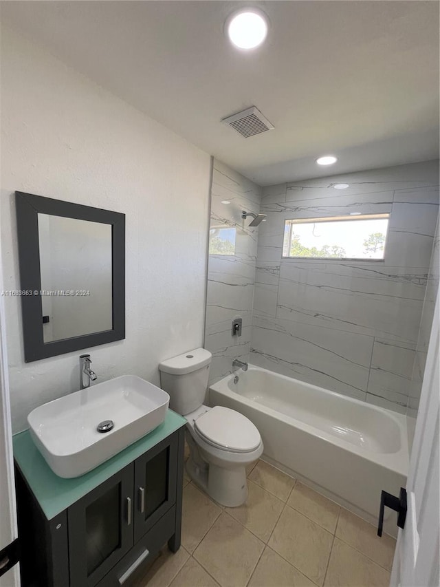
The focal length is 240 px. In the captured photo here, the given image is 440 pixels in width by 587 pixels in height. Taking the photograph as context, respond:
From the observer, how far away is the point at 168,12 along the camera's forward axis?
860 mm

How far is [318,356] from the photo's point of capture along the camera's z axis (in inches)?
96.1

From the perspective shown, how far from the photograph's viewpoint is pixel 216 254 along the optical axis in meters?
2.17

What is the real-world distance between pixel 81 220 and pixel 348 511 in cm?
251

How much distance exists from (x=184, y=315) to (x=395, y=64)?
180 cm

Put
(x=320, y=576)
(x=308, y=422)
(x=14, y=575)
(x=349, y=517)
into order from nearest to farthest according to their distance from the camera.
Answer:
1. (x=14, y=575)
2. (x=320, y=576)
3. (x=349, y=517)
4. (x=308, y=422)

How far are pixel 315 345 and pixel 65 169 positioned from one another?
2424mm

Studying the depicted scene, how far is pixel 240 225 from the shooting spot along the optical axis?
2422 millimetres

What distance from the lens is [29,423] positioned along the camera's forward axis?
1.02 m

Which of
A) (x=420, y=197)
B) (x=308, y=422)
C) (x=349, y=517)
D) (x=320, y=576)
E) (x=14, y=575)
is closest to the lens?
(x=14, y=575)

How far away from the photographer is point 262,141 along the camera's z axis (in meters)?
1.70

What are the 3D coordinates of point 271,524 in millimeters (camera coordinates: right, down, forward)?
(330, 1485, 1555)

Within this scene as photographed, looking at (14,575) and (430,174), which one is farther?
(430,174)

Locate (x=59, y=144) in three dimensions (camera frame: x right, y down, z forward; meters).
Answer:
(-0.76, -0.70, 1.14)

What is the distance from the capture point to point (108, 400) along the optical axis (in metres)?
1.35

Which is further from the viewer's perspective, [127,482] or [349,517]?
[349,517]

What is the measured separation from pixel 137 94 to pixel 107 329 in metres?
1.31

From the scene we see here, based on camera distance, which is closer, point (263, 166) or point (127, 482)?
point (127, 482)

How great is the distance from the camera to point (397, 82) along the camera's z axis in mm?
1117

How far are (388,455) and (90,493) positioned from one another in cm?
179

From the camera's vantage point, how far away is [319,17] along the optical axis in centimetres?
85

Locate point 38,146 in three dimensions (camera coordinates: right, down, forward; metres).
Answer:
(-0.81, -0.65, 1.07)

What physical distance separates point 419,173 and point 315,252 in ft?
3.17
